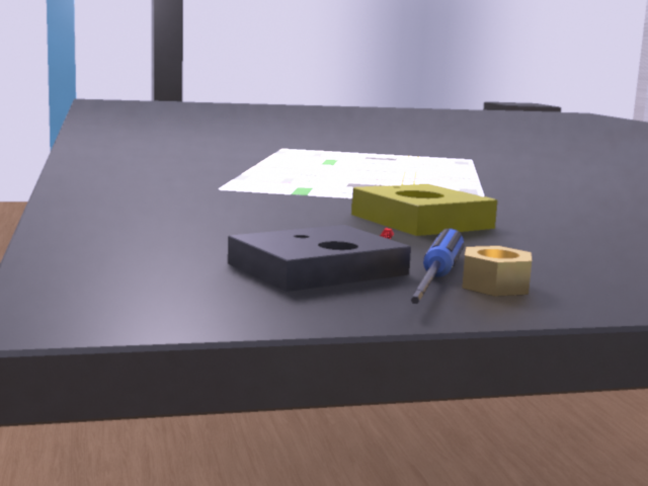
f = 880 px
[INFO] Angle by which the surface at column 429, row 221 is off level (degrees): 90 deg
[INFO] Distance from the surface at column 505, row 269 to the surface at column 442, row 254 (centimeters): 3.8 cm
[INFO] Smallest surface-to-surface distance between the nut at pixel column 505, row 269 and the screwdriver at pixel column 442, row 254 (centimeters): 0.6 cm
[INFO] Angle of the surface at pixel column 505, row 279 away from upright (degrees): 0 deg
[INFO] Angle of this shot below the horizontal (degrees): 13 deg
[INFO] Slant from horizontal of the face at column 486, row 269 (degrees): 90 deg
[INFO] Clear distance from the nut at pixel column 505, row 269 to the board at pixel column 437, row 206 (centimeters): 10.2 cm
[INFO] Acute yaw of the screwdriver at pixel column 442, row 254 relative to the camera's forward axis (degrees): 14 deg
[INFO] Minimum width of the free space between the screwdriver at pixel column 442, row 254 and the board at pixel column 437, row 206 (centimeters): 4.7 cm
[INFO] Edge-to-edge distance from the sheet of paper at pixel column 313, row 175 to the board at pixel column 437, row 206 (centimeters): 2.8 cm
